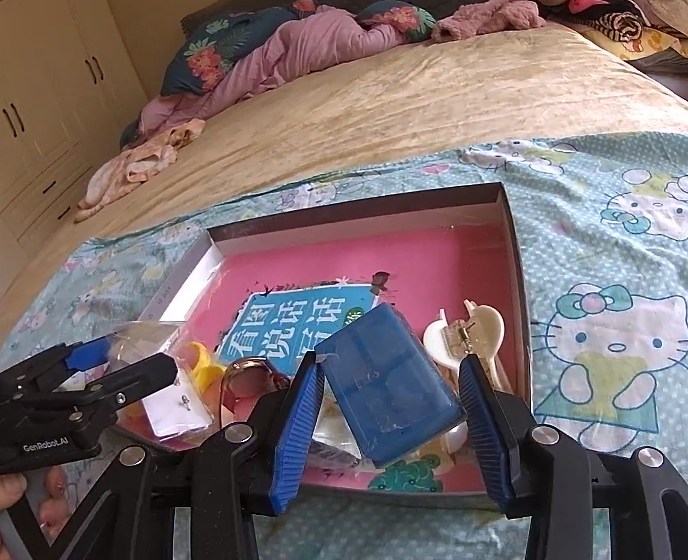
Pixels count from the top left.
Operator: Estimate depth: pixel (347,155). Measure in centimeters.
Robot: 49.7 cm.
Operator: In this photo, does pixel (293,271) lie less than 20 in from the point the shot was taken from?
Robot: Yes.
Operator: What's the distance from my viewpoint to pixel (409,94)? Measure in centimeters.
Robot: 64.8 cm.
